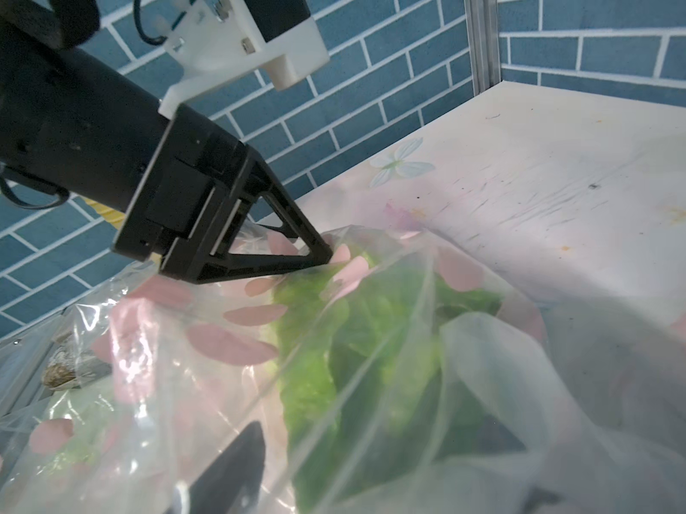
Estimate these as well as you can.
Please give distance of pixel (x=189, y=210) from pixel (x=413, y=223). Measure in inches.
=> 8.5
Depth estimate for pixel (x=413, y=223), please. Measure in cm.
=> 29.9
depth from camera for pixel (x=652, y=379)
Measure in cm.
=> 13.1
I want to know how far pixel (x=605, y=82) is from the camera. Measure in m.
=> 0.321
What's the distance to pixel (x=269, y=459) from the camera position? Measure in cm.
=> 13.8
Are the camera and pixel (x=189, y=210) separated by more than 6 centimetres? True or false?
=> True.
